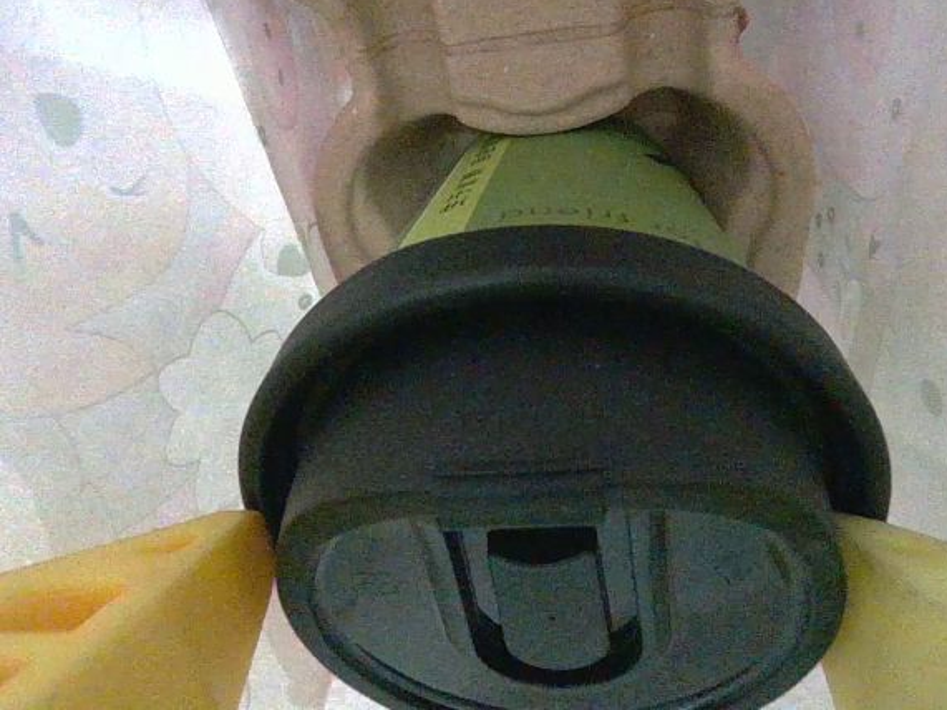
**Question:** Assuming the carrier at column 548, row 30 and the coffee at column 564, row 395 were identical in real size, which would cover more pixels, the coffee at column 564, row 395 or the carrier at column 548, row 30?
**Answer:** the coffee

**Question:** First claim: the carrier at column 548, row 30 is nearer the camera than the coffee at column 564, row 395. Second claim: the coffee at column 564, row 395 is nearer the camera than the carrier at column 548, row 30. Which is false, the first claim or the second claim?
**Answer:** the first claim

